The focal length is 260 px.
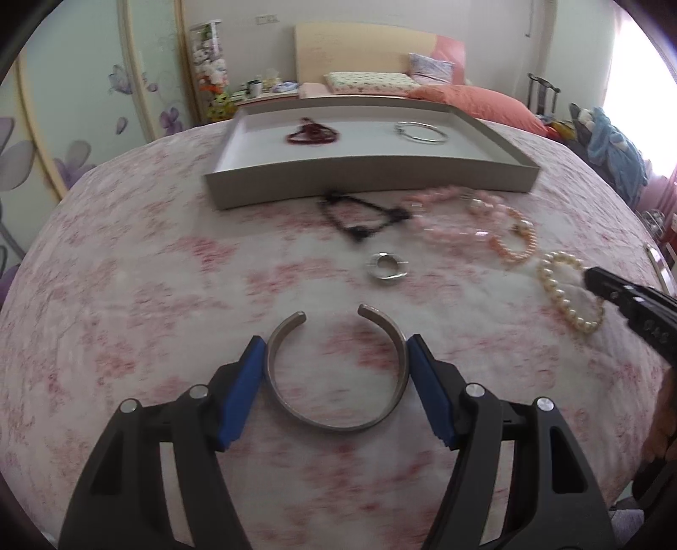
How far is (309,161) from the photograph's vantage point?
17.1 cm

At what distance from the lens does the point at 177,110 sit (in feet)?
4.28

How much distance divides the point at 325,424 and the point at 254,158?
25.3cm

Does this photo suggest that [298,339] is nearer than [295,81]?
Yes

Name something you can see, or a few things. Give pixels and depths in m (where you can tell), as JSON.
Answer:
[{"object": "grey tray", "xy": [368, 178], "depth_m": 0.191}, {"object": "black bead bracelet", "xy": [364, 216]}, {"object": "dark red bead bracelet", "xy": [313, 133]}, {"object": "thin silver bangle", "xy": [421, 132]}, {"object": "silver ring", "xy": [386, 265]}, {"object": "silver open cuff bangle", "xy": [334, 417]}]

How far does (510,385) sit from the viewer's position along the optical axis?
10.8 centimetres

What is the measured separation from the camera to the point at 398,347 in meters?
0.12

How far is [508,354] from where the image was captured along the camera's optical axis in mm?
119

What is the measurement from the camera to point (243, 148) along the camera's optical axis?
0.861 ft

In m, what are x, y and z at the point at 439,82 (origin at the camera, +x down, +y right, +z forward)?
(-1.589, 0.833, 1.569)

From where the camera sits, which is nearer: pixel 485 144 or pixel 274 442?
pixel 274 442

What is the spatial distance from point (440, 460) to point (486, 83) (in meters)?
3.02

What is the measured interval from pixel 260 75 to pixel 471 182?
2.17 m

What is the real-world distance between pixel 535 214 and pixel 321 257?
21.9cm

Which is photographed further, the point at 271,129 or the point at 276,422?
the point at 271,129

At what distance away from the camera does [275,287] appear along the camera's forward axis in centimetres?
14.8

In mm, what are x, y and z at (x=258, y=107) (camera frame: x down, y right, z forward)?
(-234, -110, 293)

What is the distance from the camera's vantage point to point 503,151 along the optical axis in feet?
0.81
